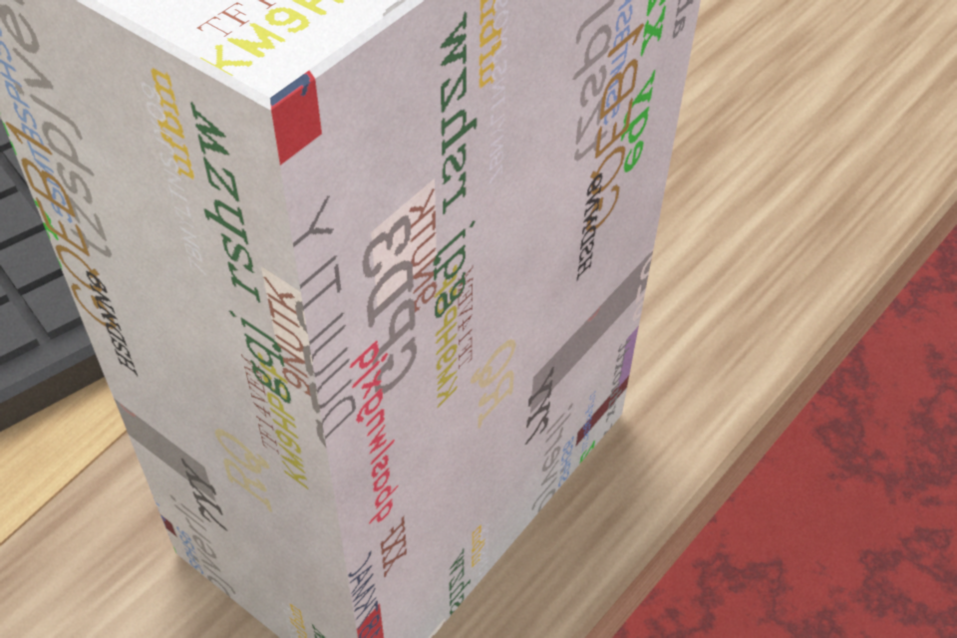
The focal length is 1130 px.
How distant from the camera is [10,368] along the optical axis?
28.9cm

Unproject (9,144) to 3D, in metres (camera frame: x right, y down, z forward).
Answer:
(-0.141, -0.053, 0.340)

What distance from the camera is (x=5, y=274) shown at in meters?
0.31

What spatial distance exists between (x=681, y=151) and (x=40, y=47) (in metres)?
0.26

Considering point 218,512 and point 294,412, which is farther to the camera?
point 218,512

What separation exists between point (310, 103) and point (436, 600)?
0.15m

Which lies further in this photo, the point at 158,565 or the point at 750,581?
the point at 750,581

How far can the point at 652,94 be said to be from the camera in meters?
0.20

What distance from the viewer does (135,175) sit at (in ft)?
0.50

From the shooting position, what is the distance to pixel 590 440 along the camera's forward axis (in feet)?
0.94

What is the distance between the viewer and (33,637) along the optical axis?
25.9 centimetres

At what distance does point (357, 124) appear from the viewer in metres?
0.13

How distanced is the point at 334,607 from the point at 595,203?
9.1cm

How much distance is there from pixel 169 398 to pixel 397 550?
0.05 meters

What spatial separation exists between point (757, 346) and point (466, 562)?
0.11 m

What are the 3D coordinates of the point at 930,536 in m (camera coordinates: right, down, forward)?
(0.429, 0.207, 1.076)

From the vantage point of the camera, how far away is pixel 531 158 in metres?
0.18

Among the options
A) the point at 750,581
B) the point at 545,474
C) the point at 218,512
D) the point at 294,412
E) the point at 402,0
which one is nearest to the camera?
the point at 402,0

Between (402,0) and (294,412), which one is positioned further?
(294,412)

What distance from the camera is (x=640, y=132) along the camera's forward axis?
209 millimetres

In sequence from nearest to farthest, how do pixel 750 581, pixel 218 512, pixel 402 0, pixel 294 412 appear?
pixel 402 0, pixel 294 412, pixel 218 512, pixel 750 581

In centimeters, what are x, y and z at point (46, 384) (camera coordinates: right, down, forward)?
(-11.1, 1.7, 29.1)

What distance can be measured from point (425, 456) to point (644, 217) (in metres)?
0.07
